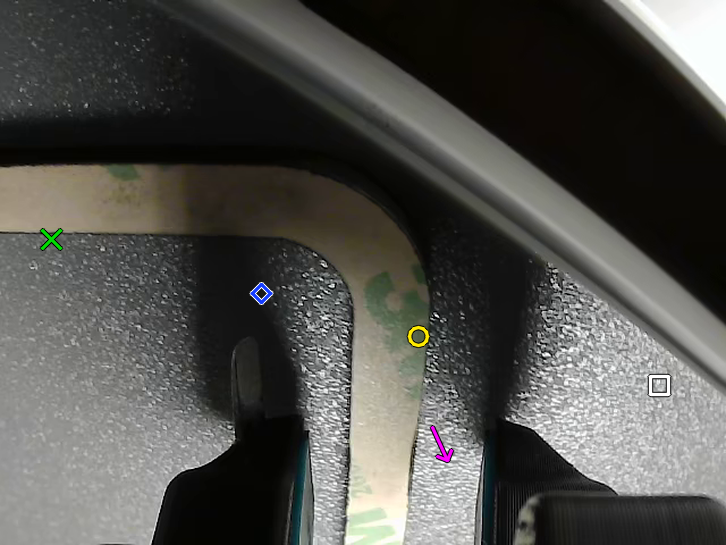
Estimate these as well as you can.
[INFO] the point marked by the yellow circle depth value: 11.2 cm.
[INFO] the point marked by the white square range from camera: 12.4 cm.
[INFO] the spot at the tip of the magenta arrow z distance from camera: 13.1 cm.
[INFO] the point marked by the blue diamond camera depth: 11.2 cm.
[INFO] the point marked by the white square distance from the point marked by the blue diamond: 6.8 cm.
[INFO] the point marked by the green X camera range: 10.7 cm.
